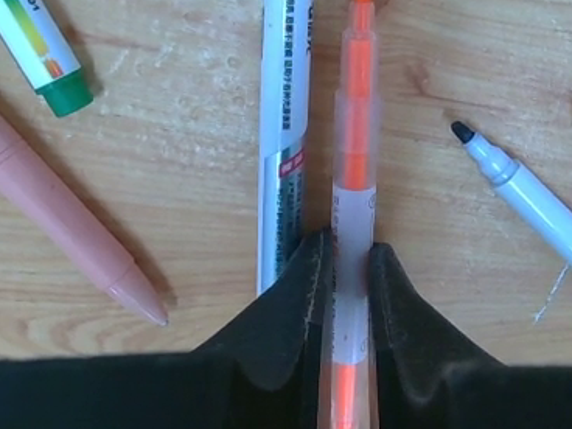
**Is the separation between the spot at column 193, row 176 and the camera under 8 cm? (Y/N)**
N

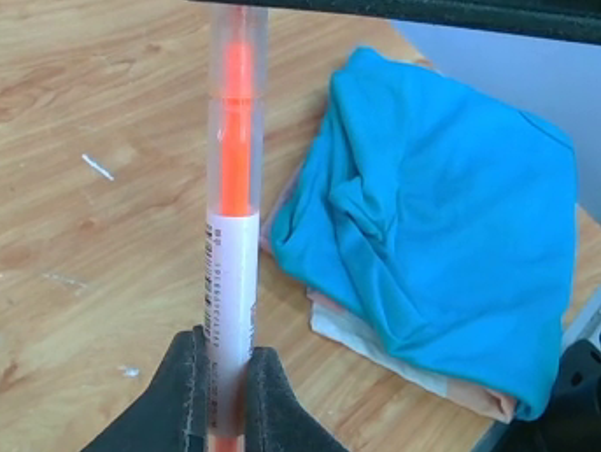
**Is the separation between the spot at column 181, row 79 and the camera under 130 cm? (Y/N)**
Y

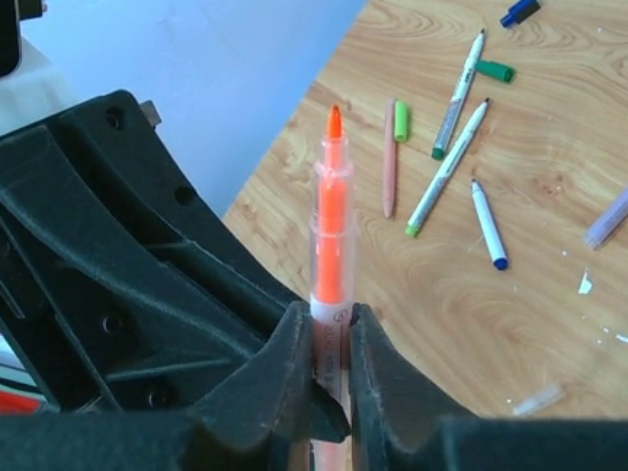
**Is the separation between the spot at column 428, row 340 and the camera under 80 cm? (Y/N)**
Y

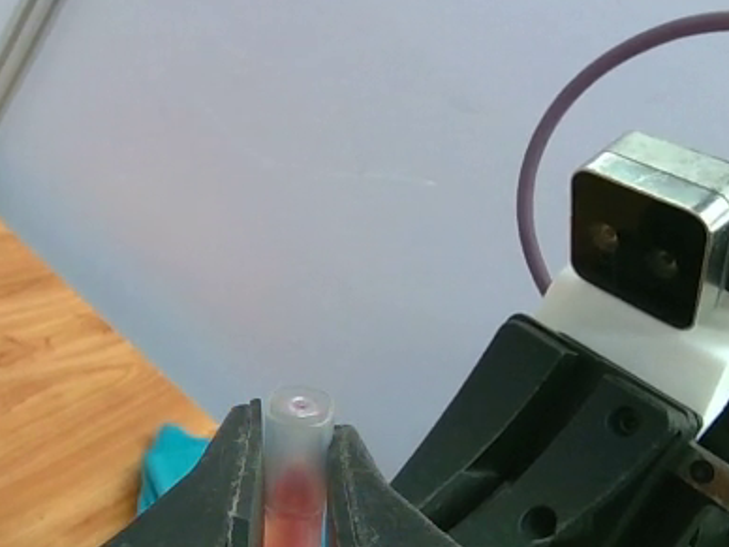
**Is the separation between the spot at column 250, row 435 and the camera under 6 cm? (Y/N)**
N

